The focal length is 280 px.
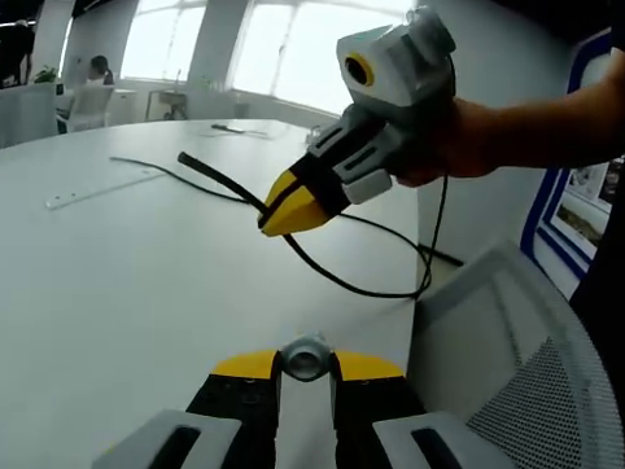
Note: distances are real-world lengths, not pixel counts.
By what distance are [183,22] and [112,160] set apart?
12.513 ft

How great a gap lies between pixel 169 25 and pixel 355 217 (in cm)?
441.9

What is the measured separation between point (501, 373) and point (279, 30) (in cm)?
333.2

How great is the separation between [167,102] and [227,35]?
1112mm

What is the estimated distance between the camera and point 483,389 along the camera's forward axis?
205mm

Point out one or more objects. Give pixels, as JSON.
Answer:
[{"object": "cable gland", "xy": [302, 359]}]

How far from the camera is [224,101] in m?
1.705

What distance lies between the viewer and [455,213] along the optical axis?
227.9 centimetres

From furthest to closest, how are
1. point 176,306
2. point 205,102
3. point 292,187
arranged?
point 205,102 → point 176,306 → point 292,187

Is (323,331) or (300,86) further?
(300,86)

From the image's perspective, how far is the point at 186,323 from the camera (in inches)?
9.86

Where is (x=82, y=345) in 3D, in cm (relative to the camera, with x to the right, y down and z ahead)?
(-21.3, 10.6, 17.3)

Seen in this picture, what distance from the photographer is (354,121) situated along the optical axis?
0.696 ft

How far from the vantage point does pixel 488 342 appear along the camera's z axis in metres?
0.248

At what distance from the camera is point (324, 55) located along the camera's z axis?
236.8 centimetres

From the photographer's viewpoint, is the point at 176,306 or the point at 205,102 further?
the point at 205,102

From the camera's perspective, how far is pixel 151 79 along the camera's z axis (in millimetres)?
3206

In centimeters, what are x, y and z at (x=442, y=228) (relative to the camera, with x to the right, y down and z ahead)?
(122.2, -5.0, 237.4)
